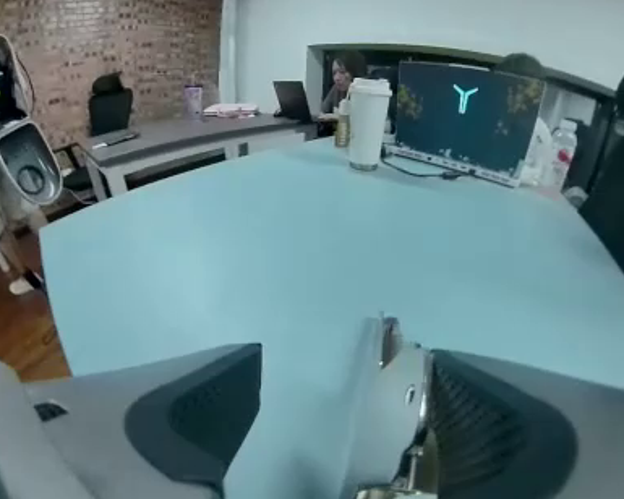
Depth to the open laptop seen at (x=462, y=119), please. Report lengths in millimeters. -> 466 millimeters
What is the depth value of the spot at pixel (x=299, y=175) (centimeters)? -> 48.0 centimeters
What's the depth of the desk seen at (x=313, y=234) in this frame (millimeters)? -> 304 millimeters
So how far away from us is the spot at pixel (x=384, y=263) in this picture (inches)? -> 10.0 inches
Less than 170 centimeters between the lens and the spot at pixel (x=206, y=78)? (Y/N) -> N
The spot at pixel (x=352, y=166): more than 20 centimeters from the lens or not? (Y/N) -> Y
